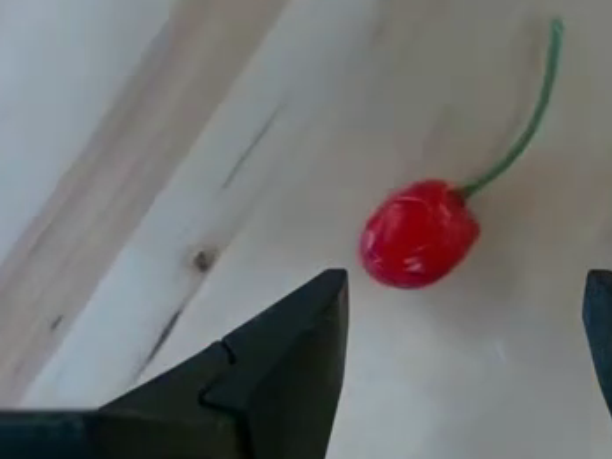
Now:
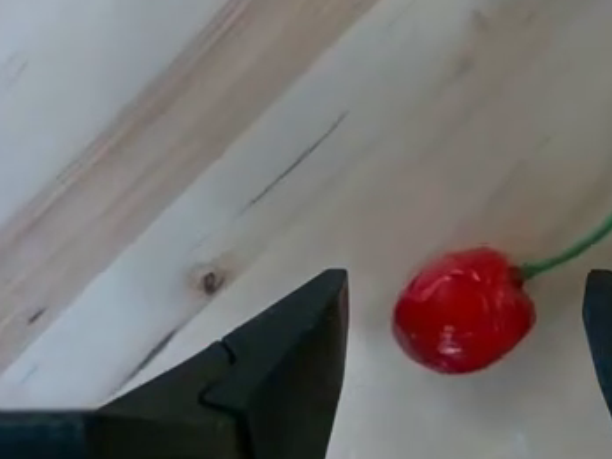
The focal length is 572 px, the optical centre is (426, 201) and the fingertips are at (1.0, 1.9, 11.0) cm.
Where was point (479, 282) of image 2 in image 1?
[422, 203]
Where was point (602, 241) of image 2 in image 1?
[522, 156]
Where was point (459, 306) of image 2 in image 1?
[410, 226]
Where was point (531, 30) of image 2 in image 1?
out of view
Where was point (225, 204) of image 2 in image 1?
[202, 190]
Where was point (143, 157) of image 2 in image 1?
[125, 162]
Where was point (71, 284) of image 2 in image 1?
[82, 288]
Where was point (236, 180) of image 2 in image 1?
[208, 167]
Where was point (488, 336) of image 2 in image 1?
[440, 248]
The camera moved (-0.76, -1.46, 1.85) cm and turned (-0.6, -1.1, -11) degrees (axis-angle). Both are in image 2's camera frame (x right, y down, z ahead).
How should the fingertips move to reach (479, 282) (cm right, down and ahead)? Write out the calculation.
In image 1: (422, 203)
Lens distortion: small
Without the rotation = (422, 203) rotated by (0.6, 1.1, 11) degrees = (433, 197)
Disparity in y = 197 − 282 = -85 px
Pixels from centre = 197 − 201 = -4 px
Depth = (focal length × move down − pixels from centre × move ahead) ÷ disparity = (572 × (-1.46) − (-4) × 1.85) ÷ (-85) = (-835.12 − (-7.4)) ÷ (-85) = -827.72 ÷ (-85) = 9.7 cm
Right of the camera = (x − centre x) × depth ÷ focal length = (479 − 426) × 9.7 ÷ 572 = 0.9 cm
Down from the camera = (y − centre y) × depth ÷ focal length = (282 − 201) × 9.7 ÷ 572 = 1.4 cm
From the fingertips = (right, down, depth) − fingertips = (0.9, 1.4, 9.7) − (1.0, 1.9, 11.0) = (-0.1, -0.5, -1.3) cm
Between the fingers? yes
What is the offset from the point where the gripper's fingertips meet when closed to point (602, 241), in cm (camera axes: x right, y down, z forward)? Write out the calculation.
In image 1: (522, 156)
Lens distortion: small
Without the rotation = (522, 156) rotated by (0.6, 1.1, 11) degrees = (541, 170)
Disparity in y = 170 − 241 = -71 px
Pixels from centre = 170 − 201 = -31 px
Depth = (focal length × move down − pixels from centre × move ahead) ÷ disparity = (572 × (-1.46) − (-31) × 1.85) ÷ (-71) = (-835.12 − (-57.35)) ÷ (-71) = -777.77 ÷ (-71) = 11.0 cm
Right of the camera = (x − centre x) × depth ÷ focal length = (602 − 426) × 11.0 ÷ 572 = 3.4 cm
Down from the camera = (y − centre y) × depth ÷ focal length = (241 − 201) × 11.0 ÷ 572 = 0.8 cm
From the fingertips = (right, down, depth) − fingertips = (3.4, 0.8, 11.0) − (1.0, 1.9, 11.0) = (2.4, -1.1, 0.0) cm
Between the fingers? maybe
